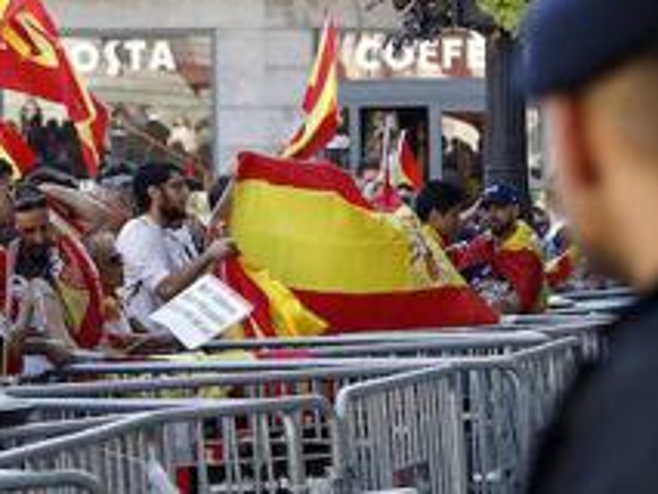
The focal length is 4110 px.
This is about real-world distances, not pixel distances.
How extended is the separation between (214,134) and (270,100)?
0.63m

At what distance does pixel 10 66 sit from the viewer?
22.0 metres

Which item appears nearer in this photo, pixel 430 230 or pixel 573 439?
pixel 573 439

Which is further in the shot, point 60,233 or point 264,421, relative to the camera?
point 60,233

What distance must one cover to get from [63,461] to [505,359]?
10.5 ft

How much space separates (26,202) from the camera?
1528 cm

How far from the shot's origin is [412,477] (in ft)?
38.6

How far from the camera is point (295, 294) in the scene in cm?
1743

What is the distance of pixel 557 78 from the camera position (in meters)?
3.07

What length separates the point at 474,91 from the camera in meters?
39.1

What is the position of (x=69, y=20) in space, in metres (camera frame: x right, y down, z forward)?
(-2.53, -2.22, 40.27)

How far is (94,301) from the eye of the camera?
15.5 meters

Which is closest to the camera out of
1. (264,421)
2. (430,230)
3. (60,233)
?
(264,421)

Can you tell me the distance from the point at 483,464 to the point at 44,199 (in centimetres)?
353

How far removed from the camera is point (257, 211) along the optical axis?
1753 centimetres

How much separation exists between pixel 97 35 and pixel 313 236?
22821 millimetres

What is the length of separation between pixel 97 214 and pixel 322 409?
18.5ft

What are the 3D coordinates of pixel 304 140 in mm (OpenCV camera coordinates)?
(-140, -604, 23321)

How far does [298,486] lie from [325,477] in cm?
43

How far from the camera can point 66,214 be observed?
16.7m

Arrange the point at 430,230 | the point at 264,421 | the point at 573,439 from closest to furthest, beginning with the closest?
the point at 573,439 < the point at 264,421 < the point at 430,230

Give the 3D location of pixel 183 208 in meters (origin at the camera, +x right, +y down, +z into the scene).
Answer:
(-0.63, -0.17, 17.77)
